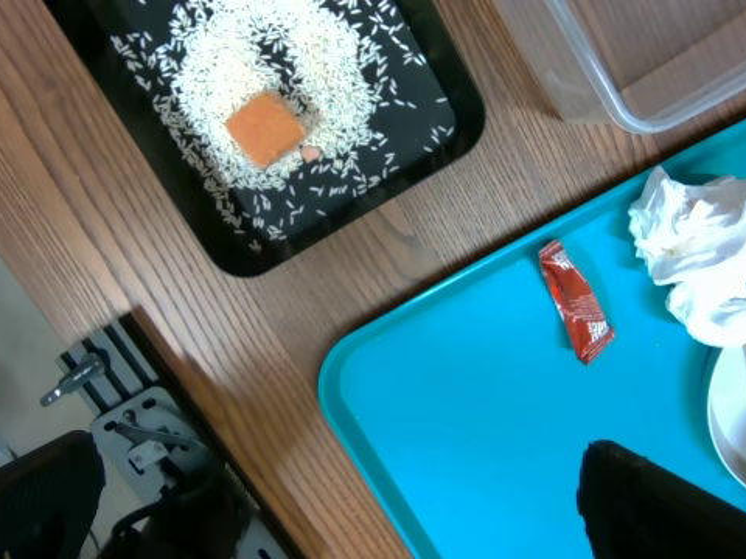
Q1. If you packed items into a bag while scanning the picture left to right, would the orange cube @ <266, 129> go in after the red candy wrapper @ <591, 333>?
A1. no

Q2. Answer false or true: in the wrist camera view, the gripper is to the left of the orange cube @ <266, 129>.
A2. false

